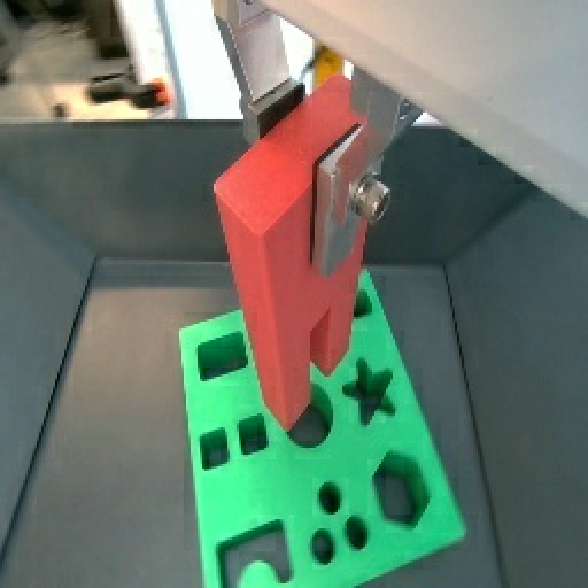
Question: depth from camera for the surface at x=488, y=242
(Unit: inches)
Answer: That's 17.7 inches.

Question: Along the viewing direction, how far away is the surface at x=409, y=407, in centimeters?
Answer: Maybe 36.5 centimeters.

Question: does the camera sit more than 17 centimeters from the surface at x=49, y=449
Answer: Yes.

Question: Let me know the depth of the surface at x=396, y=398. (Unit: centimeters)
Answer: Depth: 36.9 centimeters.

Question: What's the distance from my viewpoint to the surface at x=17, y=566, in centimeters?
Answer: It's roughly 35.4 centimeters from the lens.

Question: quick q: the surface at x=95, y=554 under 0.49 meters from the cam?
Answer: Yes.

